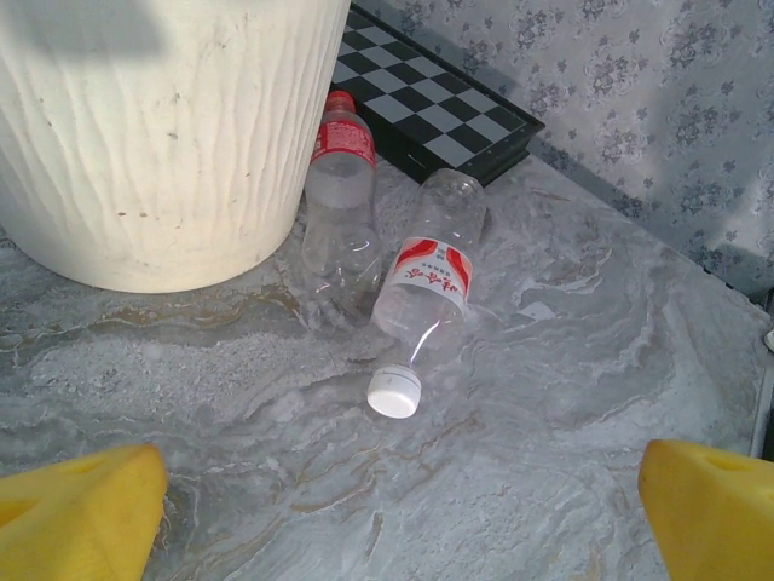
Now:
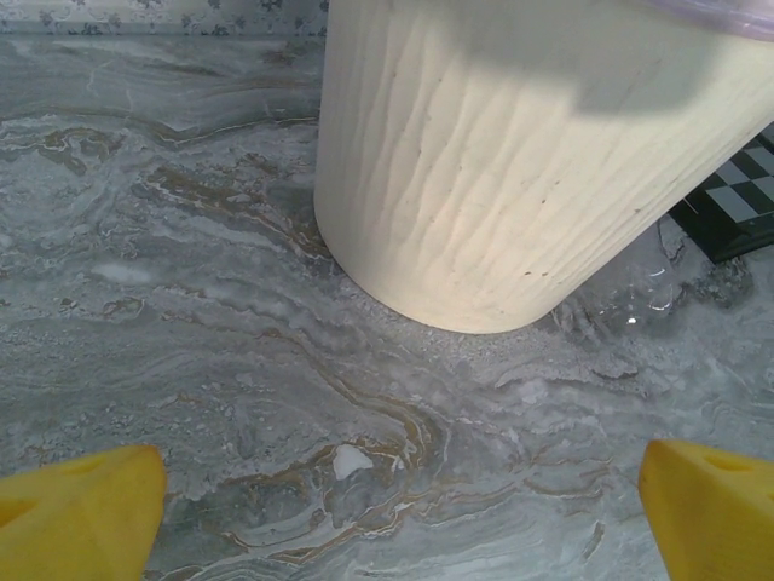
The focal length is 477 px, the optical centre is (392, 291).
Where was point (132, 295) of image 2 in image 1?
out of view
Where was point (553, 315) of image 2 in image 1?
[298, 316]
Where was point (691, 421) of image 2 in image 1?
[452, 372]
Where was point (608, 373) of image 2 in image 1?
[365, 356]
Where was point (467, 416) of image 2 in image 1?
[216, 465]
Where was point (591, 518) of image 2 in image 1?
[368, 512]
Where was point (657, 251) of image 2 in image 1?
[397, 214]
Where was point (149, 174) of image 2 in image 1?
out of view
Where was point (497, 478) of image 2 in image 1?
[261, 517]
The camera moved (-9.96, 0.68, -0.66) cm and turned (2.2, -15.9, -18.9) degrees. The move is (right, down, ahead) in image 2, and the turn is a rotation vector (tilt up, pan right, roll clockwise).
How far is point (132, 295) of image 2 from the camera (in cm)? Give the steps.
Match in image 1: out of view, so can't triangulate
Estimated depth ≈ 28.4 cm
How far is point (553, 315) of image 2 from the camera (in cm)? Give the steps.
Match in image 1: (298, 316)
Lens distortion: small
With the camera's turn undone = (298, 316) rotated by (-2.2, 15.9, 18.9) degrees = (423, 324)
Shift in x = 423 - 553 = -130 px
Pixels from centre = 423 - 392 = 31 px
Depth = (focal length * move right - pixels from centre * move ahead) / shift = (477 * (-9.96) - 31 * (-0.66)) / (-130) = (-4750.92 - (-20.46)) / (-130) = -4730.46 / (-130) = 36.4 cm
